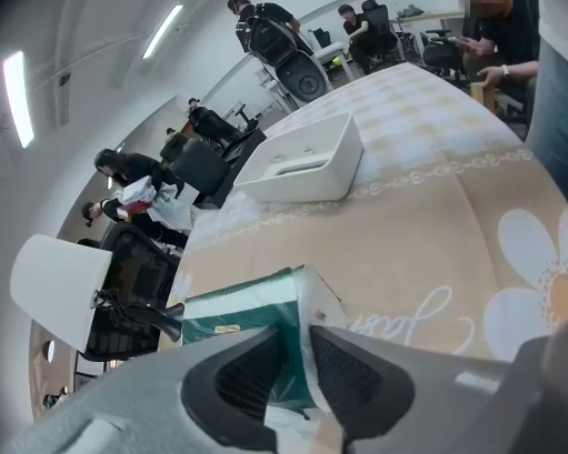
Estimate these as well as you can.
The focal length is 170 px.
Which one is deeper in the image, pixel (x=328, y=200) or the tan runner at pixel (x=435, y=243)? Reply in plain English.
As for the tan runner at pixel (x=435, y=243) and pixel (x=328, y=200), the farther away is pixel (x=328, y=200).

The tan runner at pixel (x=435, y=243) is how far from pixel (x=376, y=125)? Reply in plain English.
The 3D distance between pixel (x=376, y=125) and the tan runner at pixel (x=435, y=243) comes to 23.3 cm.

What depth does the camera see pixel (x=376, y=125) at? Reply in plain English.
The range from the camera to pixel (x=376, y=125) is 24.8 cm.

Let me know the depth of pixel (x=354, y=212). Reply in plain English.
The camera sees pixel (x=354, y=212) at a depth of 19.2 cm.

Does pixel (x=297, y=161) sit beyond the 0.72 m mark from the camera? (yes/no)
no

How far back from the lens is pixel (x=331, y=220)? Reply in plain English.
Relative to the camera, pixel (x=331, y=220) sits at a depth of 20.8 cm.

